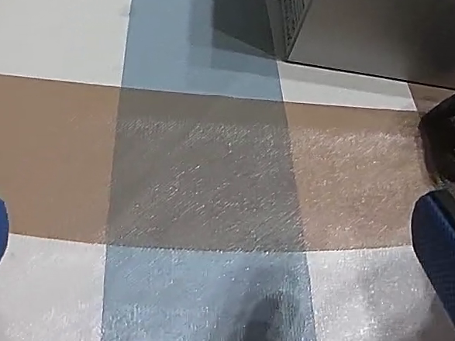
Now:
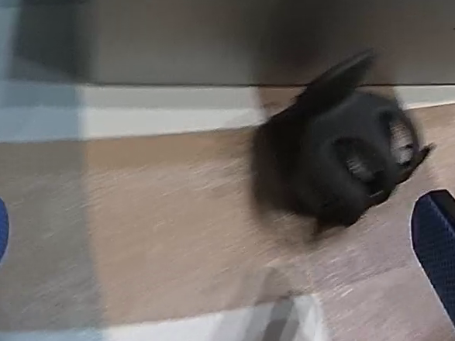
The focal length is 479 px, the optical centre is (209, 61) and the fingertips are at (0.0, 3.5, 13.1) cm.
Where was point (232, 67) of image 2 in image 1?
[394, 64]
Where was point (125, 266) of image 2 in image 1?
[324, 204]
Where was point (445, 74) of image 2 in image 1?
out of view
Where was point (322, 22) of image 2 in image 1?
out of view
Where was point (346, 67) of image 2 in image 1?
out of view
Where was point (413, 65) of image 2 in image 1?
out of view
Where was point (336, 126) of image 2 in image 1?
out of view
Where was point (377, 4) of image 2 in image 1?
out of view
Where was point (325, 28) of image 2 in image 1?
out of view
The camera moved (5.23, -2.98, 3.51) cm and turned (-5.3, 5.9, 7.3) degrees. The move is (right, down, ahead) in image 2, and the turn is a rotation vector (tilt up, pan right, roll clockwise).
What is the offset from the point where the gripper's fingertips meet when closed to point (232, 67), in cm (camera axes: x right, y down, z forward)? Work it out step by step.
Match in image 1: (394, 64)
Lens distortion: too large to triangulate
Estimated depth ~ 17.1 cm
Right of the camera = (x - centre x) * depth / focal length = (232 - 209) * 17.1 / 479 = 0.8 cm
Down from the camera = (y - centre y) * depth / focal length = (67 - 61) * 17.1 / 479 = 0.2 cm
Offset = (right, down, depth) - fingertips = (0.8, 0.2, 17.1) - (0.0, 3.5, 13.1) = (0.8, -3.3, 4.0) cm
Would the fingertips close on that exact spot? no
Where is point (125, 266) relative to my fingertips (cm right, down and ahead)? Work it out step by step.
Match in image 1: (324, 204)
Lens distortion: too large to triangulate
Estimated depth ~ 13.0 cm
Right of the camera ~ -2.4 cm
Down from the camera ~ 6.0 cm
Offset = (right, down, depth) - fingertips = (-2.4, 6.0, 13.0) - (0.0, 3.5, 13.1) = (-2.4, 2.5, -0.1) cm
Would the fingertips close on that exact spot? no
